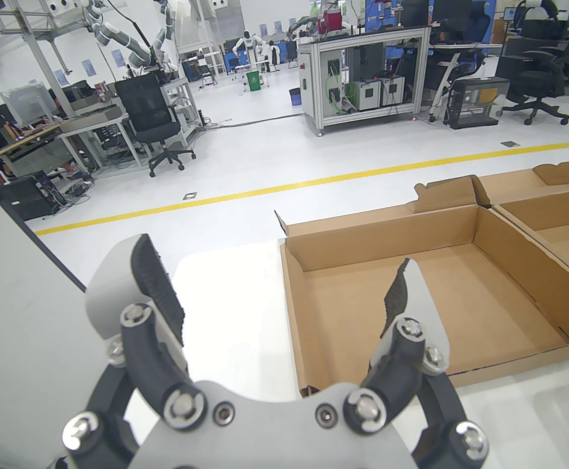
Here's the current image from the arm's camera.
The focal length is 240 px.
- camera depth of the surface at (x=368, y=109): 3.04 meters
- the surface at (x=479, y=108)-the surface at (x=272, y=111) closer to camera: the surface at (x=479, y=108)
- distance from the surface at (x=479, y=108) to the surface at (x=464, y=368): 3.51 meters
- camera range to the surface at (x=496, y=340): 0.27 meters
